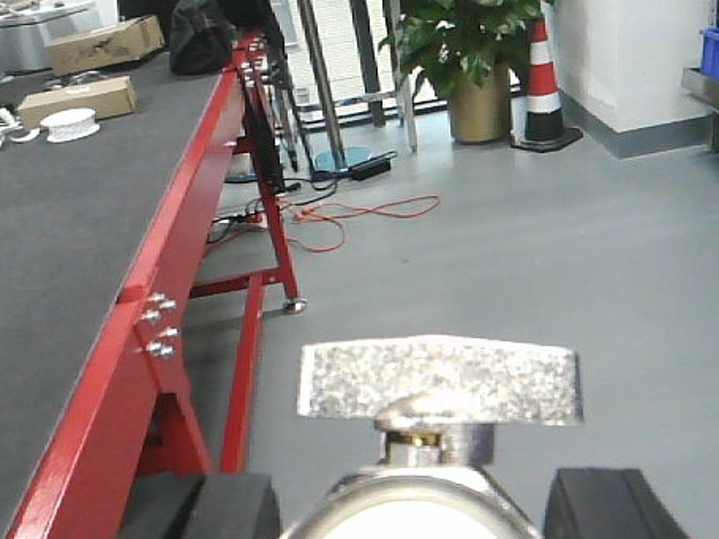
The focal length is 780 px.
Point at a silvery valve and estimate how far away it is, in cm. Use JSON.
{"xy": [436, 394], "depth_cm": 14.5}
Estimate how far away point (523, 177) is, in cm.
315.5
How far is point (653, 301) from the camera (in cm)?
220.3
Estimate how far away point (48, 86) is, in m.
2.137
